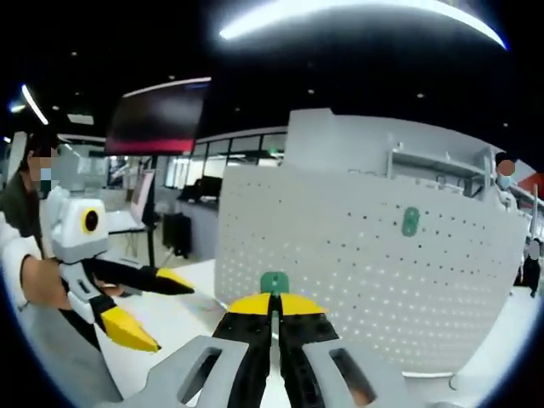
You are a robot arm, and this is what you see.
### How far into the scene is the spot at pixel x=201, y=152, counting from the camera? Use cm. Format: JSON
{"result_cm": 493}

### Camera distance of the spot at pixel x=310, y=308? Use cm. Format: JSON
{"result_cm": 8}

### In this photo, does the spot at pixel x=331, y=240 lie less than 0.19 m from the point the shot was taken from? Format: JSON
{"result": false}

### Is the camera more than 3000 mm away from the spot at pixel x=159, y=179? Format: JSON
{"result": true}

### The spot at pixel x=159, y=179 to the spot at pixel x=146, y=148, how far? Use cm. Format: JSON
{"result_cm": 490}

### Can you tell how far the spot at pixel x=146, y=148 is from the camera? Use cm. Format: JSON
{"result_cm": 58}

